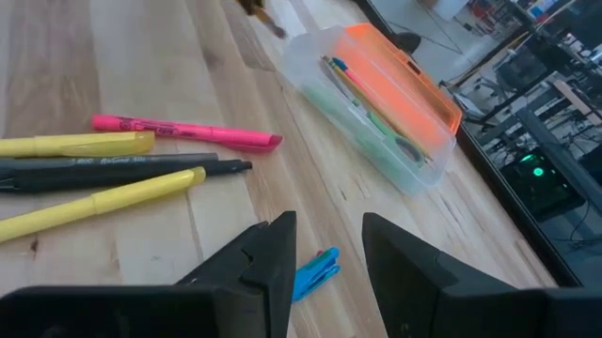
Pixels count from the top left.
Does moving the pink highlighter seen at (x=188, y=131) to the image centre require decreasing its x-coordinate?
no

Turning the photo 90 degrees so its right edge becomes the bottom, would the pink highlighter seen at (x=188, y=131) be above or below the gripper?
above

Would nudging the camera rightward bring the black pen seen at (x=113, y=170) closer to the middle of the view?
no

